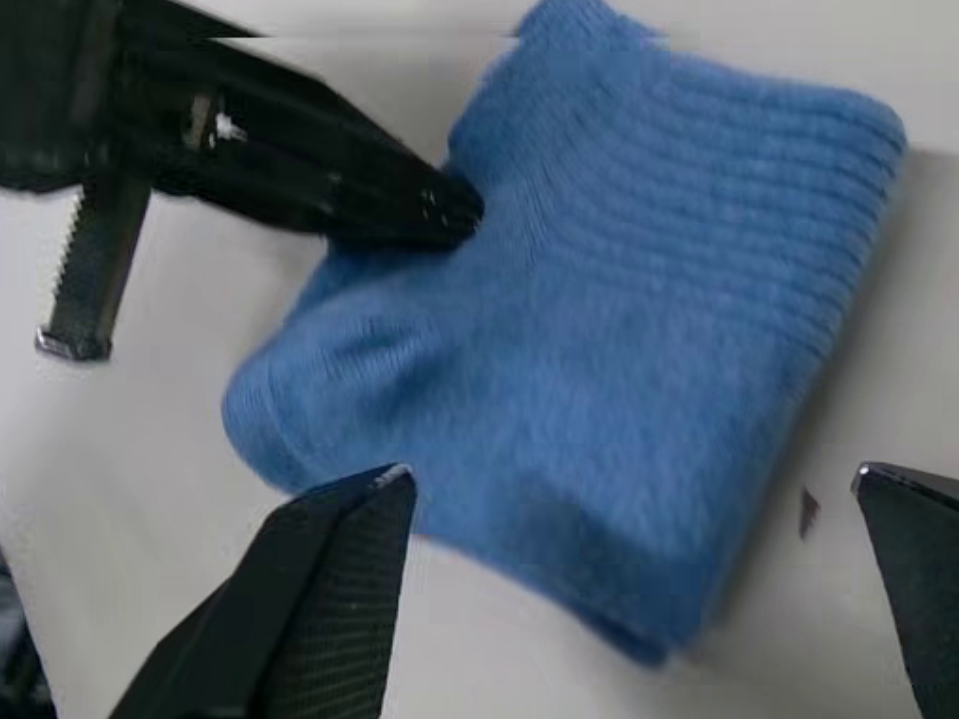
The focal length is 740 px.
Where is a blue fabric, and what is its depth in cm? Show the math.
Location: (589, 376)
Opposite edges: (449, 543), (684, 55)
Span in the image = sqrt((684 - 449)^2 + (543 - 55)^2) = 542 px
True span ≈ 9.6 cm
Depth = focal length * true span / span in the image = 740 * 9.6 / 542 = 13.1 cm
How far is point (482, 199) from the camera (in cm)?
15.8
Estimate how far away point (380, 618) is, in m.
0.09
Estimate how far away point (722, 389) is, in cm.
10.7
